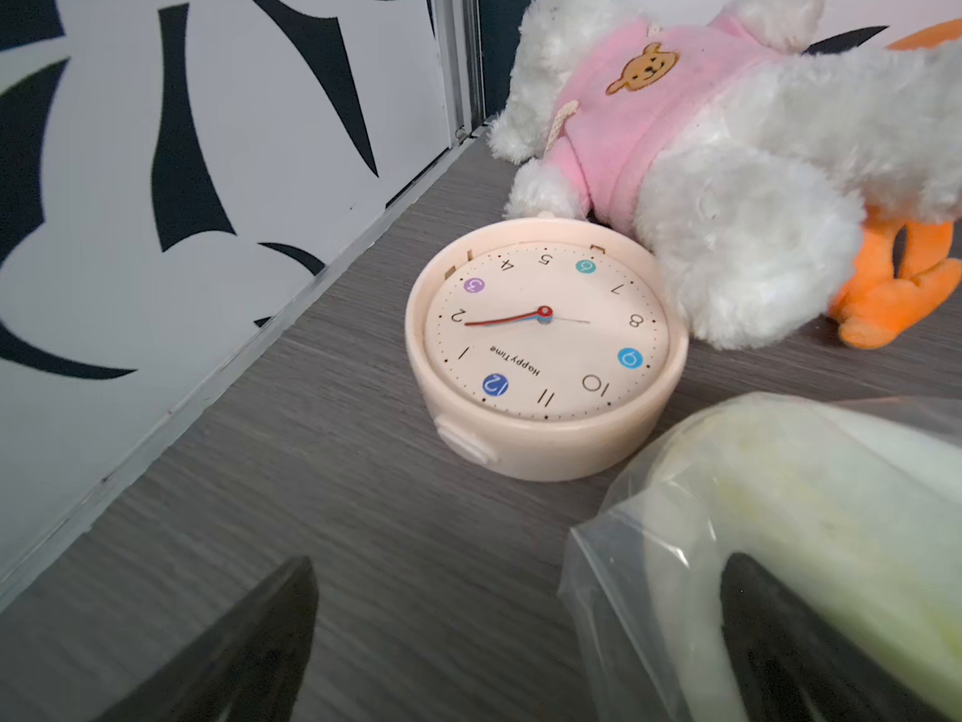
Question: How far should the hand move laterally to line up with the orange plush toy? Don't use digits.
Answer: Right: seventeen centimetres

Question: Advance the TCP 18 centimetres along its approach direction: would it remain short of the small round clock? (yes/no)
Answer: No

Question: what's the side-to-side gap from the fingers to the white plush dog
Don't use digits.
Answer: Right: sixteen centimetres

